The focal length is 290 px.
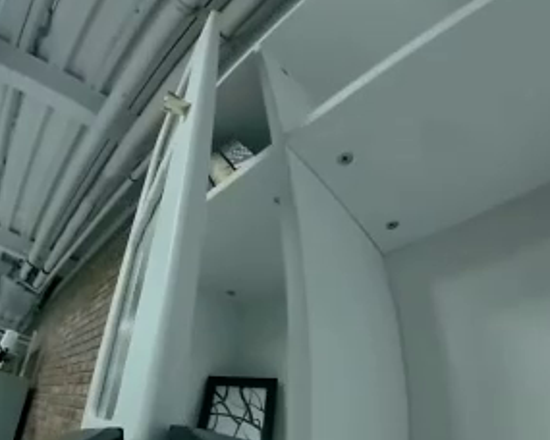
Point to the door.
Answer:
(166, 288)

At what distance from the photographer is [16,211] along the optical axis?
1941mm

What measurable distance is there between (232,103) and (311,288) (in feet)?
1.556

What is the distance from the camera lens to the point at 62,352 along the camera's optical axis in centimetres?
134.4

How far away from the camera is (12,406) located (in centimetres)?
120.5

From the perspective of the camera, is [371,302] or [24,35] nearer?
[371,302]

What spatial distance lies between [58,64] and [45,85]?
0.210m

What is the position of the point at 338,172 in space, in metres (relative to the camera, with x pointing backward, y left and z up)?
(-0.339, -0.068, 0.050)

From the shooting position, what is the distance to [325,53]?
0.532 meters

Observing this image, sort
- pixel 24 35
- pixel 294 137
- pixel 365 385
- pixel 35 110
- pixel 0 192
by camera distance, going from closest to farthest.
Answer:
pixel 365 385, pixel 294 137, pixel 24 35, pixel 35 110, pixel 0 192

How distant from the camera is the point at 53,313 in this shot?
1996mm

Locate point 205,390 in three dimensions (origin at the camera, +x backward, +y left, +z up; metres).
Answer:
(-0.402, 0.093, -0.266)

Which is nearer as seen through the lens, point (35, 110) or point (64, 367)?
point (64, 367)

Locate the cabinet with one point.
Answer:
[496, 190]

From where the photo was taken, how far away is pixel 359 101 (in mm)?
282

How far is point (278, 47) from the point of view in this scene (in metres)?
0.521

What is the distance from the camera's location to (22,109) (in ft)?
4.470

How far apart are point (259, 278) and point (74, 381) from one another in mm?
1279

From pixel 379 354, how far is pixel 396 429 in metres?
0.081
